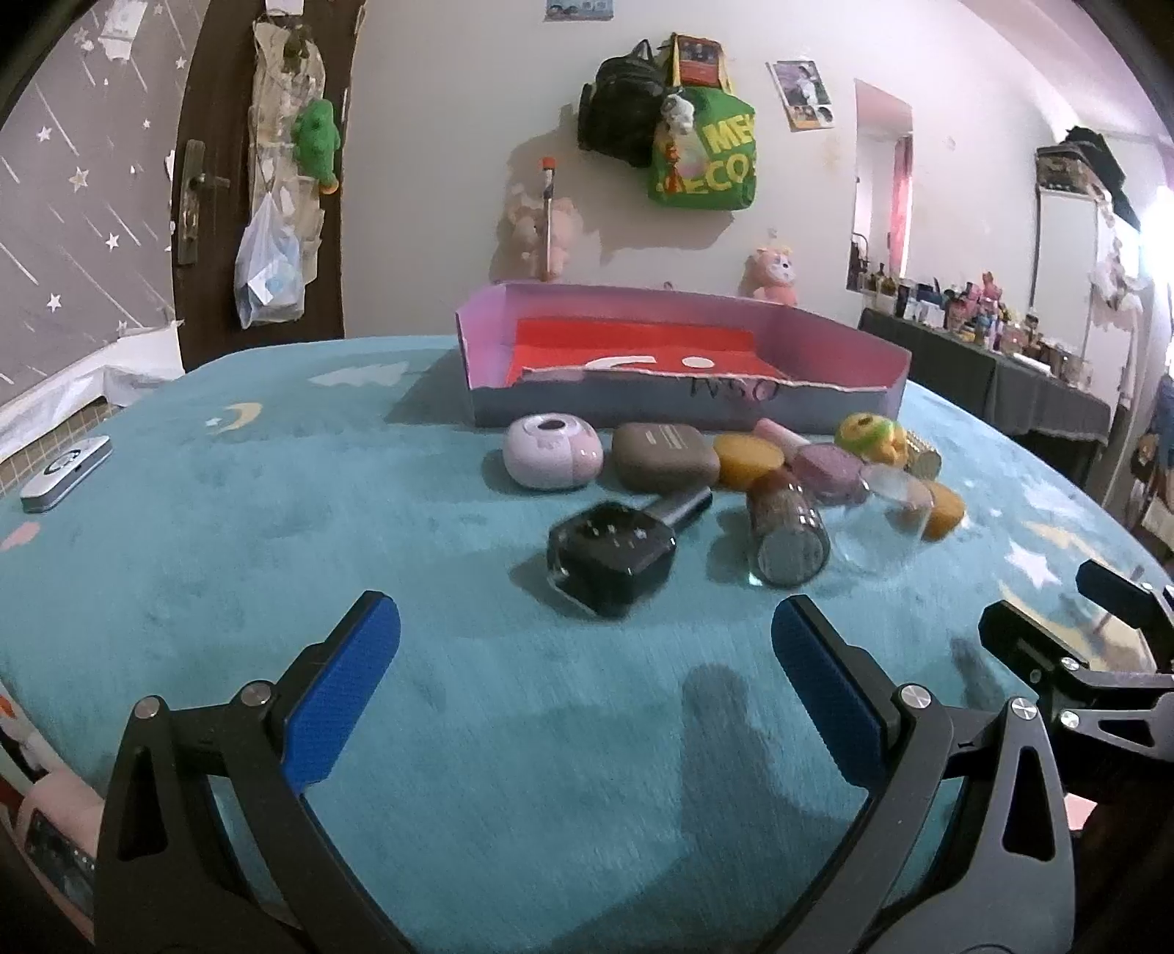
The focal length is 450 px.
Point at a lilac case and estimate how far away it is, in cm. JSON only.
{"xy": [551, 452], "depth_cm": 19.4}
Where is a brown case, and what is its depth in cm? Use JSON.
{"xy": [665, 456], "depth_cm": 20.3}
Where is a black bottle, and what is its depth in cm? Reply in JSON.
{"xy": [613, 555], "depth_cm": 13.4}
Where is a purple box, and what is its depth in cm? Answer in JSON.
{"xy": [833, 346], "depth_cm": 36.4}
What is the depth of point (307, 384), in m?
0.339
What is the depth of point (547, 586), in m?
0.148
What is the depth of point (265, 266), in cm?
72.0
